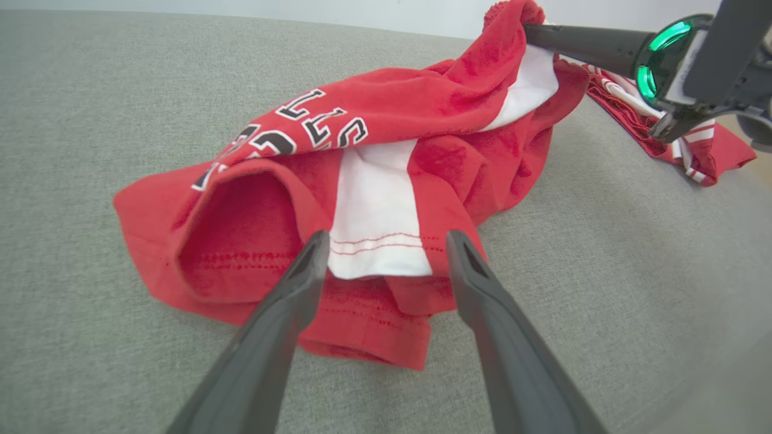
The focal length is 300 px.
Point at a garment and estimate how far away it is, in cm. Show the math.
Pixel: (400, 152)
Opposite edges: (318, 88), (436, 312)
Size in the image = sqrt((436 - 318)**2 + (312 - 88)**2) = 253 px
Real size ~ 10.4 cm
Depth = focal length * real size / size in the image = 300 * 10.4 / 253 = 12.3 cm
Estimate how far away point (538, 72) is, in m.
0.190
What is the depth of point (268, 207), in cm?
10.7
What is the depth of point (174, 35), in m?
0.244
